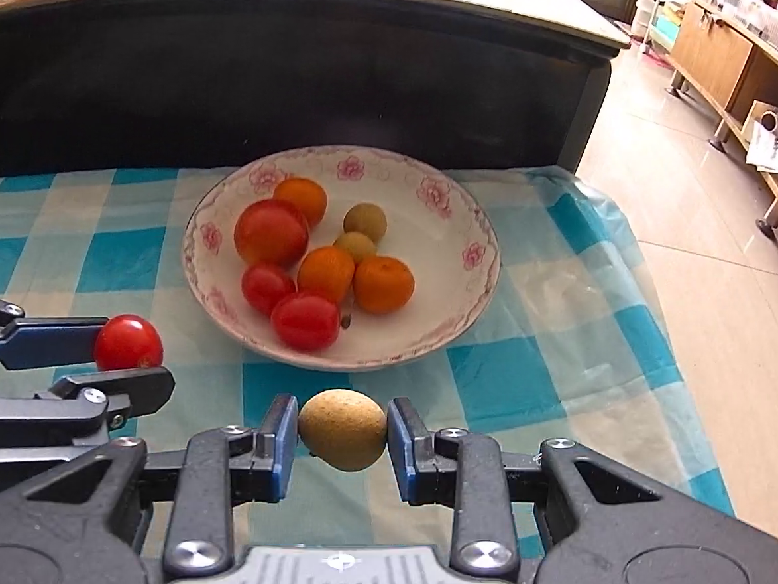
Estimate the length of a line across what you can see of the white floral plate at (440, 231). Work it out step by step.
Physical span ≈ 16.8 cm
Edges: (182, 258), (499, 258)
Span in the image = 499 - 182 = 317 px
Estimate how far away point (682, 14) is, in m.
1.269
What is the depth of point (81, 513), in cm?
6.0
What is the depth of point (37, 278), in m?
0.274
